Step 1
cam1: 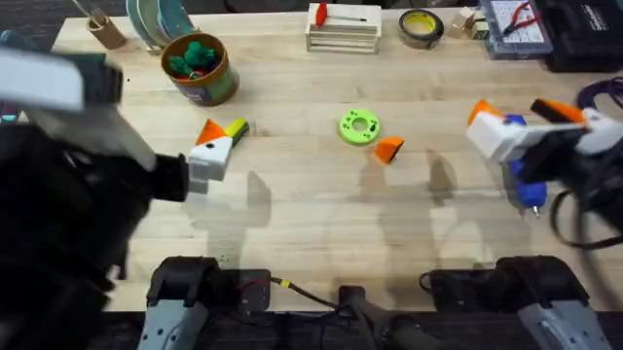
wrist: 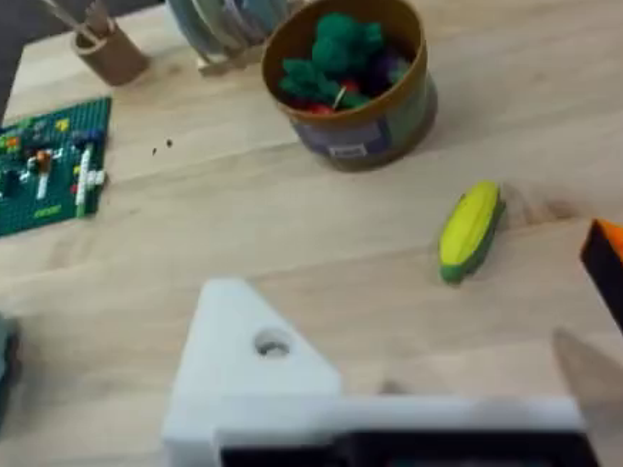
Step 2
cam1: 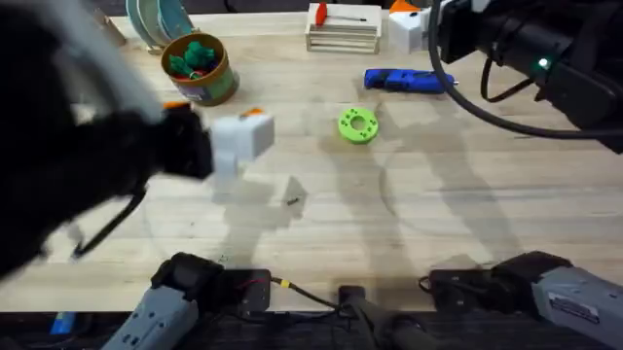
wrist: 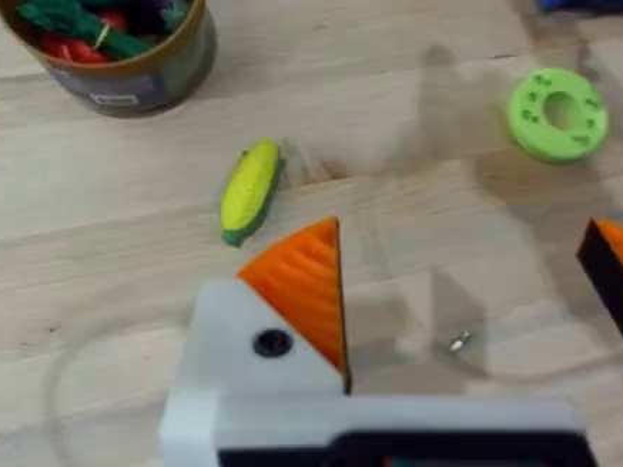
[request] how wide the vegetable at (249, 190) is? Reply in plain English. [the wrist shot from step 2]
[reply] Measured across, the vegetable at (249, 190) comes to 36 mm.
